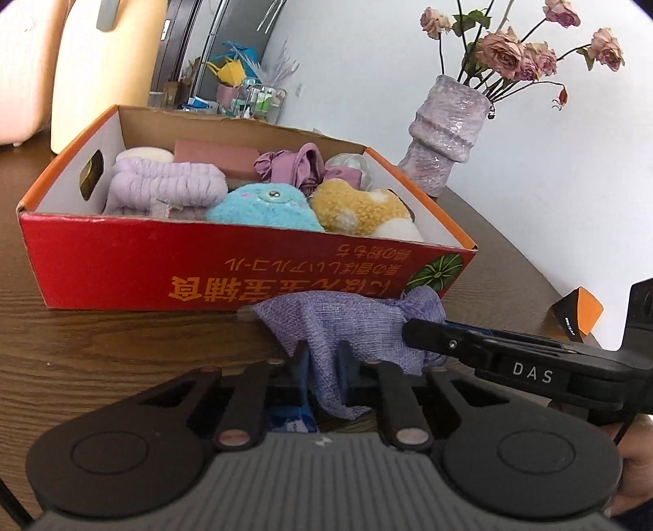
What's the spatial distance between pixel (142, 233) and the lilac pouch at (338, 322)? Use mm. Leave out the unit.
108
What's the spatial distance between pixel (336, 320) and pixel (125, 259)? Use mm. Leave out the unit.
114
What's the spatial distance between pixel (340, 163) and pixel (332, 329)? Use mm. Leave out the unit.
252
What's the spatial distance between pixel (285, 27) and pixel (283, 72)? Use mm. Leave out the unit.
558
